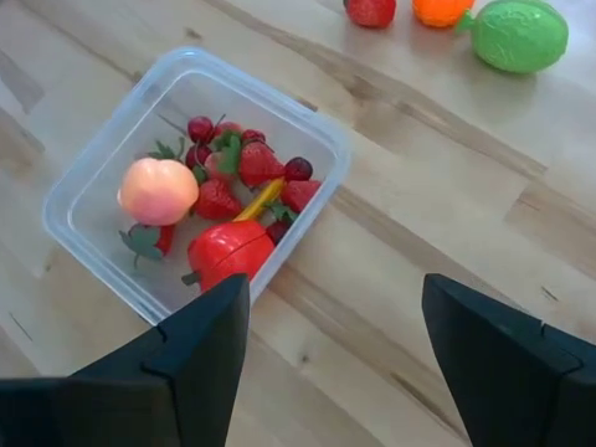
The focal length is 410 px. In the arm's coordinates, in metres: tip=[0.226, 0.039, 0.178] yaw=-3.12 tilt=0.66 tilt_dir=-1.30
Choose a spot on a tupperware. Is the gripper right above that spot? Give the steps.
Tupperware: pixel (81, 186)
Where the gripper would land: (373, 319)
Offset right in the picture ≈ -0.204 m
Offset up in the picture ≈ 0.092 m
Picture right, in the arm's axes = (cos(yaw), sin(yaw)) = (cos(-3.12), sin(-3.12)) = (-1.000, -0.022)
Picture up, in the arm's axes = (-sin(yaw), cos(yaw)) = (0.022, -1.000)
Move = offset right * picture right + offset up * picture up = -0.204 * (-1.000, -0.022) + 0.092 * (0.022, -1.000) = (0.206, -0.088) m
Target = tip + move = (0.226, 0.039) + (0.206, -0.088) = (0.432, -0.049) m
Length of the move = sqrt(0.206^2 + (-0.088)^2) = 0.224 m
Lined up (within 0.02 m)? 0.224 >= 0.02, so no
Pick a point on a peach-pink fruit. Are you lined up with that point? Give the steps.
Peach-pink fruit: pixel (157, 190)
Where the gripper would land: (373, 319)
Offset right in the picture ≈ -0.141 m
Offset up in the picture ≈ 0.084 m
Picture right, in the arm's axes = (cos(yaw), sin(yaw)) = (cos(-3.12), sin(-3.12)) = (-1.000, -0.022)
Picture up, in the arm's axes = (-sin(yaw), cos(yaw)) = (0.022, -1.000)
Move = offset right * picture right + offset up * picture up = -0.141 * (-1.000, -0.022) + 0.084 * (0.022, -1.000) = (0.143, -0.081) m
Target = tip + move = (0.226, 0.039) + (0.143, -0.081) = (0.369, -0.042) m
Length of the move = sqrt(0.143^2 + (-0.081)^2) = 0.164 m
Lined up (within 0.02 m)? 0.164 >= 0.02, so no
